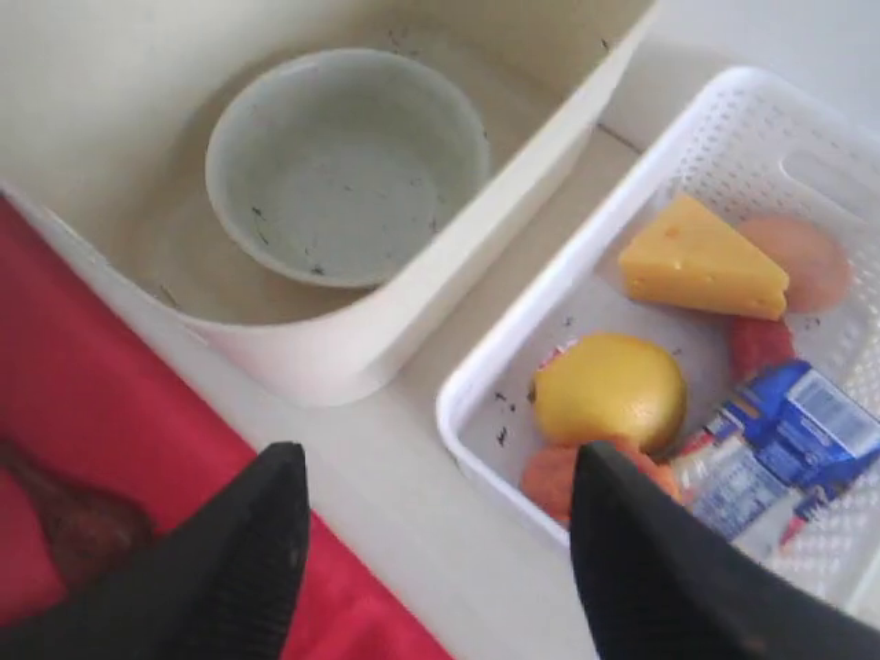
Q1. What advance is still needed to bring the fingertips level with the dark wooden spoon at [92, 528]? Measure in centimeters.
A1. About 14.0 centimeters, forward only.

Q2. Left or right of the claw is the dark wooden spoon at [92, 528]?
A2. That's left.

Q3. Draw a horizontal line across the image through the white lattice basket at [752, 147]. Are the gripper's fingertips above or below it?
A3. In the image, the gripper's fingertips are below the white lattice basket at [752, 147].

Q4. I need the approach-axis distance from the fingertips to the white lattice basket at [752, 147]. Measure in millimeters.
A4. Something like 219 millimeters.

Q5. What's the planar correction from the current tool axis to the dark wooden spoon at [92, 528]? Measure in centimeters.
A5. The alignment correction needed for the dark wooden spoon at [92, 528] in the gripper frame is 14.5 centimeters to the left and 12.0 centimeters down.

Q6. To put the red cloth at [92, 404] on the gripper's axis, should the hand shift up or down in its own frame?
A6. In the gripper frame, pointing straight at the red cloth at [92, 404] requires the gripper to move down.

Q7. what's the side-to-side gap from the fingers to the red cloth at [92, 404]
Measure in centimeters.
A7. Something like 15.6 centimeters to the left.

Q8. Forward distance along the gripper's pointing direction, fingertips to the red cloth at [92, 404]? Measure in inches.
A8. About 7.0 inches, forward only.

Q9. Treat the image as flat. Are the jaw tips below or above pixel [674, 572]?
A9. The jaw tips appear above pixel [674, 572] in the image.

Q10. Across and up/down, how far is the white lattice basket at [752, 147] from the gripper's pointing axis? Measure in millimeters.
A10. Move the gripper 149 millimeters to the right and 29 millimeters up.

